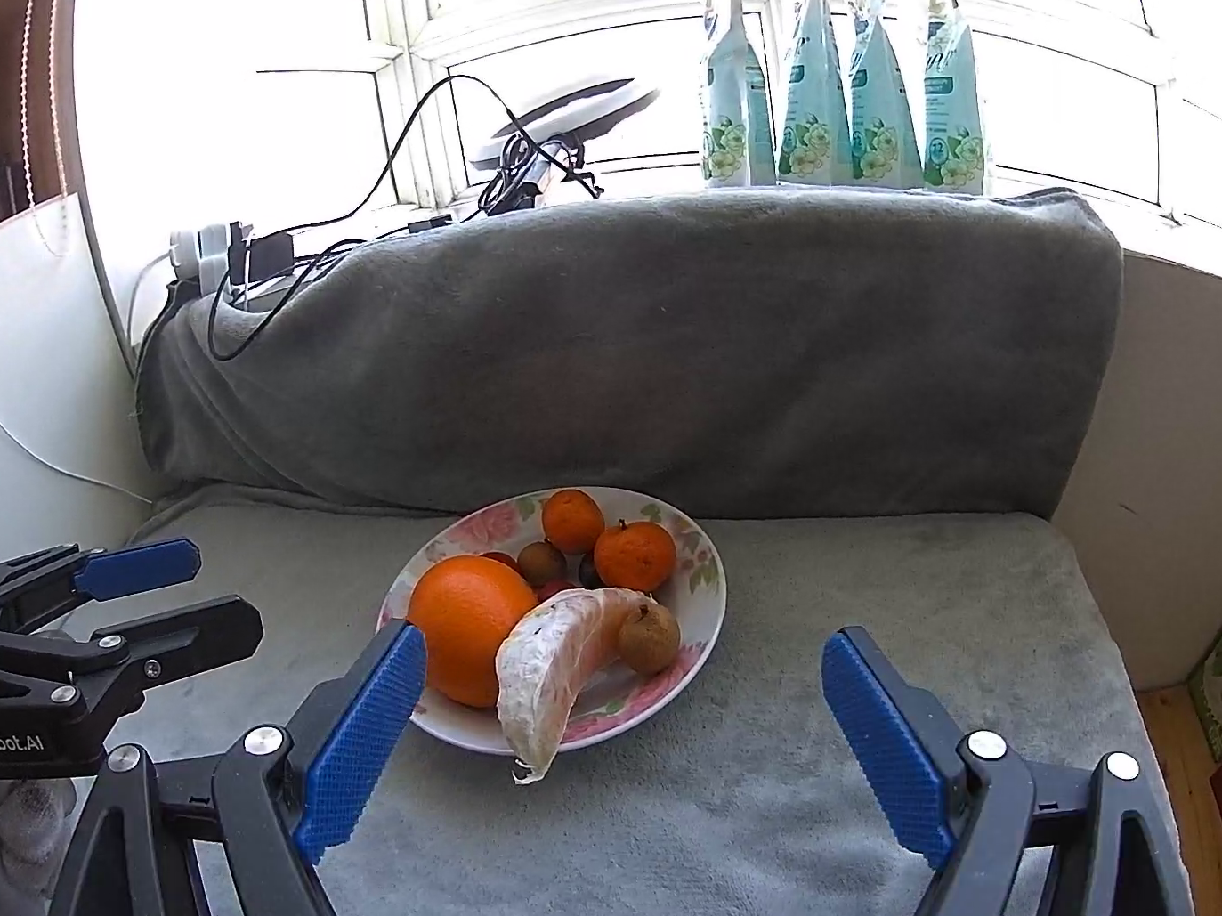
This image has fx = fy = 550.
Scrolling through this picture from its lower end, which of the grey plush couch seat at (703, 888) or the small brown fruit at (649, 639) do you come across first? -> the grey plush couch seat
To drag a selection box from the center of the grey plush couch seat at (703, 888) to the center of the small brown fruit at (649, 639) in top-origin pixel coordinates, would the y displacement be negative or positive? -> negative
